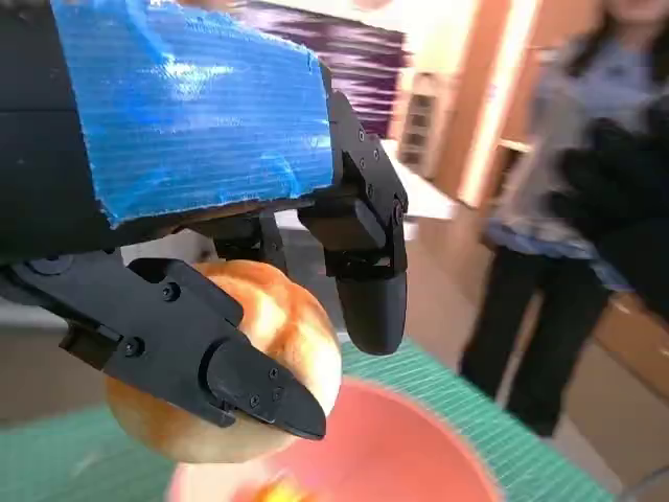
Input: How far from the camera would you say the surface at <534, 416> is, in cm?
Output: 124.8 cm
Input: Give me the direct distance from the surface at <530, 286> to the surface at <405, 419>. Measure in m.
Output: 0.986 m
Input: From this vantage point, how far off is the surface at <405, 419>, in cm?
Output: 32.4 cm
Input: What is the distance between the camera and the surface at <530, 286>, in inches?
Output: 46.0 in
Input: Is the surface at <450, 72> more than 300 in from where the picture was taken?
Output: No
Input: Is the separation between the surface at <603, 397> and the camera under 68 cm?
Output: No
